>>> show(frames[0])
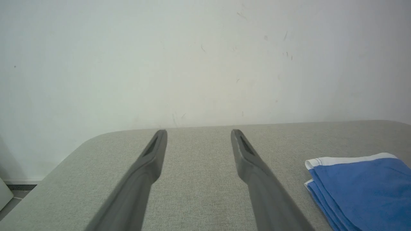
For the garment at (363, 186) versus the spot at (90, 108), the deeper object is the spot at (90, 108).
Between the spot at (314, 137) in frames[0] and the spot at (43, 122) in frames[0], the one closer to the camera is the spot at (314, 137) in frames[0].
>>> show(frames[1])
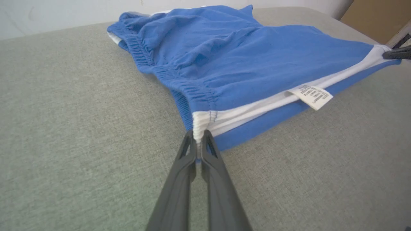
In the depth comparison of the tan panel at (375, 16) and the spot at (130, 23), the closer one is the spot at (130, 23).
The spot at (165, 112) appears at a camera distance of 15.6 cm.
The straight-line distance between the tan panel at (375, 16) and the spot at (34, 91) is 122.7 cm.
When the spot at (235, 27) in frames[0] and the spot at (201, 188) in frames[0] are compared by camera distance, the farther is the spot at (235, 27) in frames[0].
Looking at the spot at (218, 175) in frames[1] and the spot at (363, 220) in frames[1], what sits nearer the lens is the spot at (218, 175) in frames[1].
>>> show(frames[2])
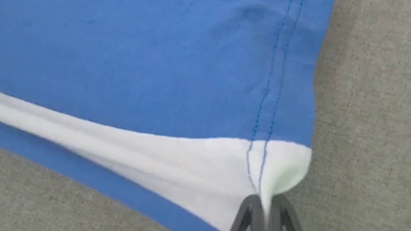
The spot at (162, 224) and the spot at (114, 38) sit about 9.9 cm from each other.
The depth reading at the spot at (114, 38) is 18.8 cm.
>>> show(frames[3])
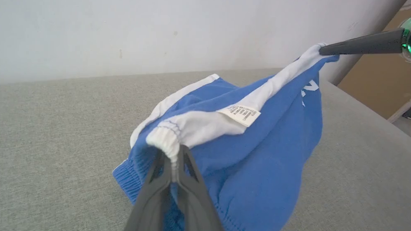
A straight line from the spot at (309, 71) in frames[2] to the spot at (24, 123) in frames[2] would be 13.6 cm long.
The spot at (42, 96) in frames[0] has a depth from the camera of 55.6 cm.
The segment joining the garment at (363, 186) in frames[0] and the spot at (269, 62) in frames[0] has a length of 43.7 cm.
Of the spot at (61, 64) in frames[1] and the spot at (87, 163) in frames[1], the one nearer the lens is the spot at (87, 163) in frames[1].
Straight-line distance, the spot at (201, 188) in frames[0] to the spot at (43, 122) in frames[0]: 73.0 cm.
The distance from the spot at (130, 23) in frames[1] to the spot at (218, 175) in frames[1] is 21.1 cm.
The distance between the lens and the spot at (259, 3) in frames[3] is 55.1 cm.
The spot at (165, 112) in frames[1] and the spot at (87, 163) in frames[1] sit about 7.6 cm from each other.
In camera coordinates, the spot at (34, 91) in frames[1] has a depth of 15.3 cm.
